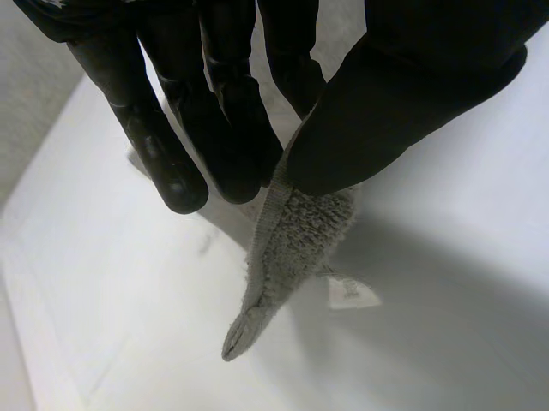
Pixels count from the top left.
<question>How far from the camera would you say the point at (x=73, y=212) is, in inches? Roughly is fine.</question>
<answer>It's about 19in away.</answer>
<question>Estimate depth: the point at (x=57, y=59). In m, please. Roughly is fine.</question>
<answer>Looks like 0.63m.</answer>
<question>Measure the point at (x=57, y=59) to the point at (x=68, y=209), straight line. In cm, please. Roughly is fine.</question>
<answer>approx 33cm</answer>
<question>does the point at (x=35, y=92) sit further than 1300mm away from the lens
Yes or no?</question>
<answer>No.</answer>
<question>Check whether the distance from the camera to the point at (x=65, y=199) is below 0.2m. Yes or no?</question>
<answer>No.</answer>
